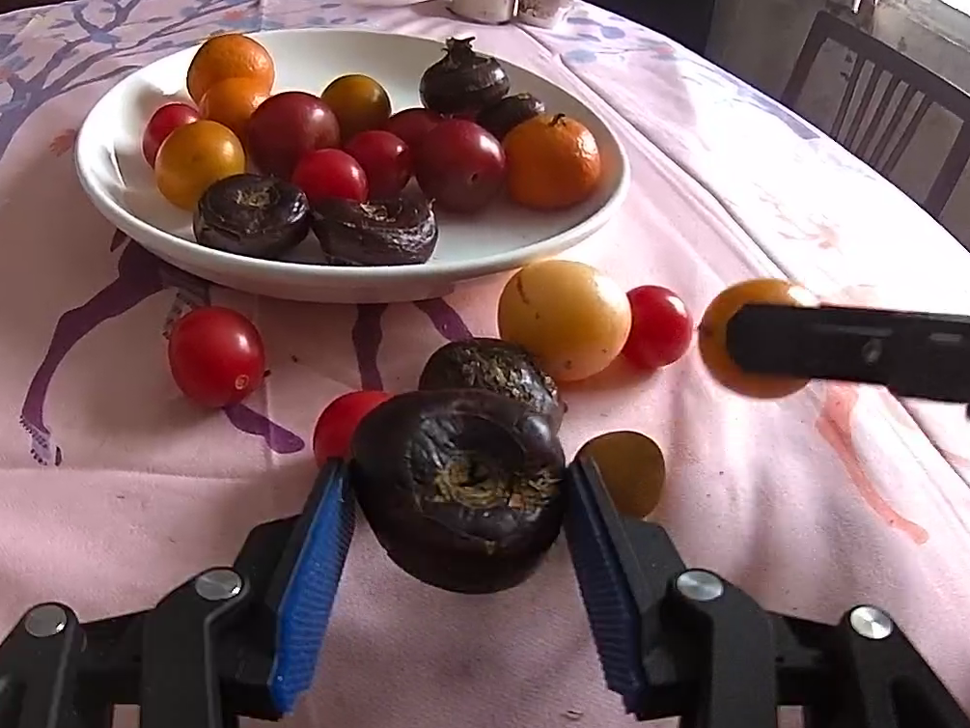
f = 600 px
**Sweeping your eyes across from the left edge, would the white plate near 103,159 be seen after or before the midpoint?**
before

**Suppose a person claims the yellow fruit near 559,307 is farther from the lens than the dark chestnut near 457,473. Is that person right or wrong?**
right

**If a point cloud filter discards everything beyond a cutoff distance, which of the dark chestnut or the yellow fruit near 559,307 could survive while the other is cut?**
the dark chestnut

